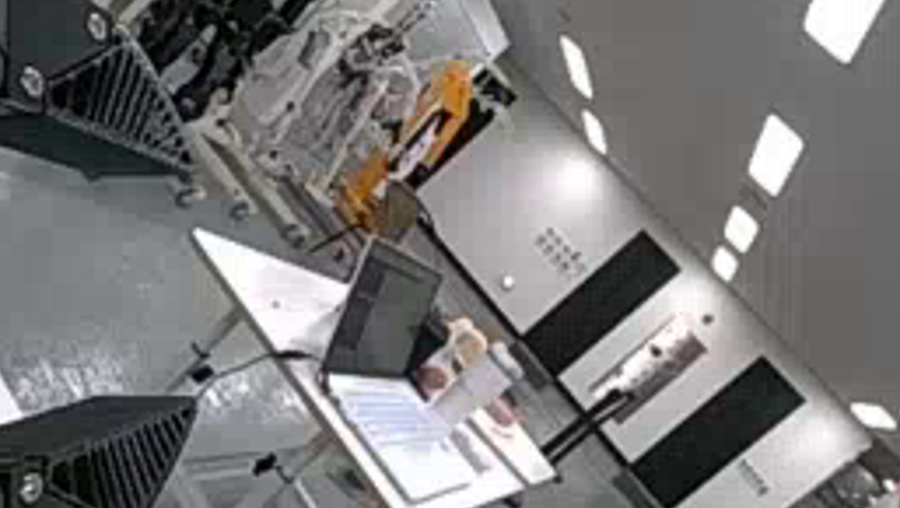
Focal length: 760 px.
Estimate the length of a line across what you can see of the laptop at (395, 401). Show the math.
Real size ≈ 39.2 cm
Opposite edges: (368, 248), (413, 503)
Size in the image = √((413 - 368)² + (503 - 248)²) = 259 px
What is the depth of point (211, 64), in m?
3.352
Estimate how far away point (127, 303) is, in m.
2.508
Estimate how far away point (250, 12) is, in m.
3.250
